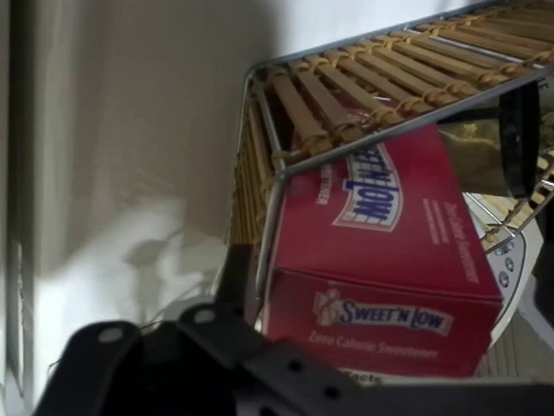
nearest pick (the point at (x=211, y=318), the point at (x=371, y=93))	The point at (x=211, y=318).
Distance (the point at (x=211, y=318), the point at (x=58, y=30))	6 in.
the point at (x=402, y=340) depth	6 in.
camera range to the point at (x=325, y=14)	11 in.
